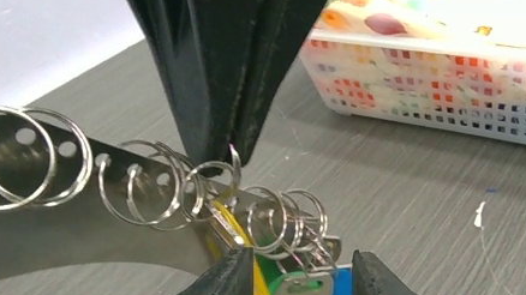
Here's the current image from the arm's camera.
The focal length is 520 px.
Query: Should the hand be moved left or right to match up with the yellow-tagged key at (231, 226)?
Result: Left.
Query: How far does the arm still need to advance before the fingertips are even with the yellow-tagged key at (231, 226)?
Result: 1.4 centimetres.
